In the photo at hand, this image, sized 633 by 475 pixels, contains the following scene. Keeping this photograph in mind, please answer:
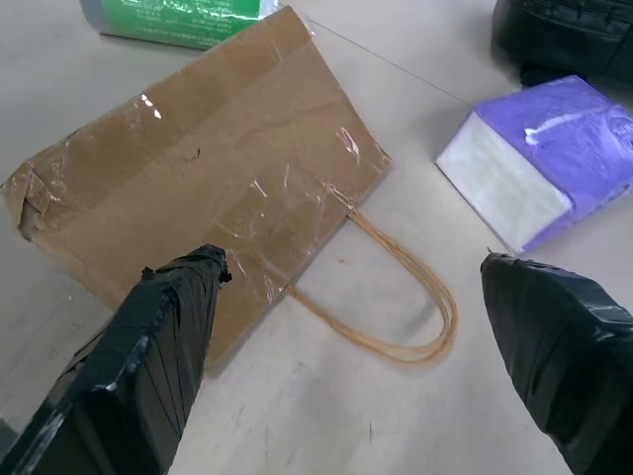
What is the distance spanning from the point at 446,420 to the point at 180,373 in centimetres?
12.7

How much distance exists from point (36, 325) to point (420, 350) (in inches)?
6.18

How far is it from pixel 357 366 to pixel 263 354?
4.0 cm

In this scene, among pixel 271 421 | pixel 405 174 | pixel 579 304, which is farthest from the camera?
pixel 405 174

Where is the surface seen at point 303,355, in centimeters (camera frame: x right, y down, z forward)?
(-0.4, 5.0, 16.5)

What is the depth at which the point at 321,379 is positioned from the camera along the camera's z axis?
0.161m

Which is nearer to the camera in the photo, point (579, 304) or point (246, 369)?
point (579, 304)

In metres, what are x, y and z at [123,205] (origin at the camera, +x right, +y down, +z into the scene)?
(-0.069, -0.012, 0.143)

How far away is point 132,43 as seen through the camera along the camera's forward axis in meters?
0.281

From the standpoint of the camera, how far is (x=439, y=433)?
155 mm

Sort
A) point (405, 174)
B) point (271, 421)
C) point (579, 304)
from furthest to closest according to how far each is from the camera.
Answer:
point (405, 174) > point (271, 421) > point (579, 304)

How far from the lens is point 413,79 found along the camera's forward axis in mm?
302

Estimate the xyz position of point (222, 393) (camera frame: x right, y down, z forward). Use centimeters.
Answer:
(-3.5, 6.1, 15.3)

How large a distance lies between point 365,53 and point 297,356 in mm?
252

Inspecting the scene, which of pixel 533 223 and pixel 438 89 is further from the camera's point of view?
pixel 438 89

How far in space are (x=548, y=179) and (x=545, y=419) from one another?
0.146 meters

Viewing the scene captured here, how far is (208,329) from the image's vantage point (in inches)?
3.60

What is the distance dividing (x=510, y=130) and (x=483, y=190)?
0.034 m

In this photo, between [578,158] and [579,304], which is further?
[578,158]

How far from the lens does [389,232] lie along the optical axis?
0.203 metres

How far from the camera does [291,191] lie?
0.188 meters

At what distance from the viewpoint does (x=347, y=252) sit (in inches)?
7.54

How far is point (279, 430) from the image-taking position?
0.149 m
